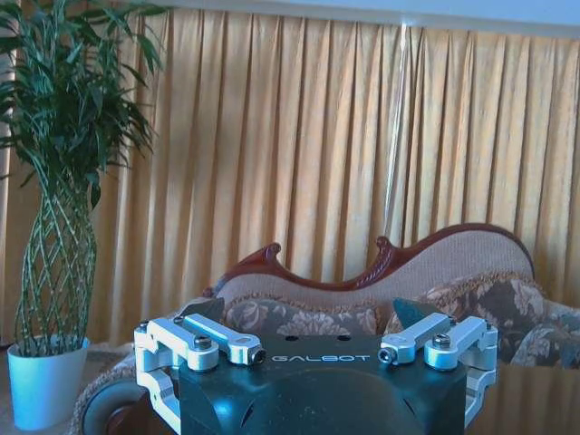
distance from camera to point (387,292) - 1.80 m
depth reading for point (536,243) - 2.42 m
viewer distance to point (168,127) - 2.37 m
point (254,30) to point (381,63) straight line - 0.87 m
point (254,30) distance to camera - 2.35 m
point (381,63) camera depth - 2.36 m
lens-to-point (167,149) distance - 2.37 m
